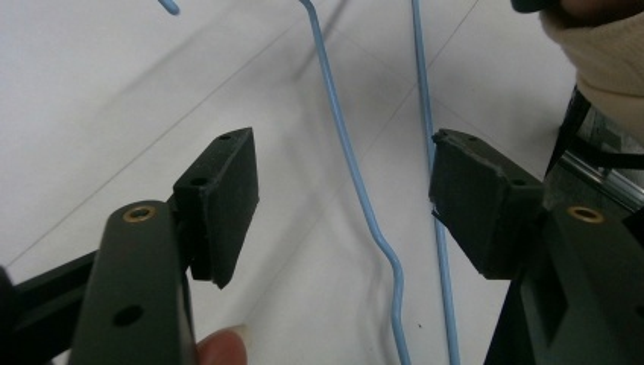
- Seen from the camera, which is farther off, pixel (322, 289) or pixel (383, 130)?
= pixel (383, 130)
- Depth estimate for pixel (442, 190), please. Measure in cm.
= 10.7
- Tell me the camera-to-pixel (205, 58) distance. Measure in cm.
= 19.9
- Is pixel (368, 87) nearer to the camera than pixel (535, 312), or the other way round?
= pixel (535, 312)
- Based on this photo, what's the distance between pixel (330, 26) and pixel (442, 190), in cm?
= 17.4
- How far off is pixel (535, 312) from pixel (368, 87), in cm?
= 17.6
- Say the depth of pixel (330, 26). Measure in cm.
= 23.5
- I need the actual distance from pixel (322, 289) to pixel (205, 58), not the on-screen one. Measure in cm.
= 15.1
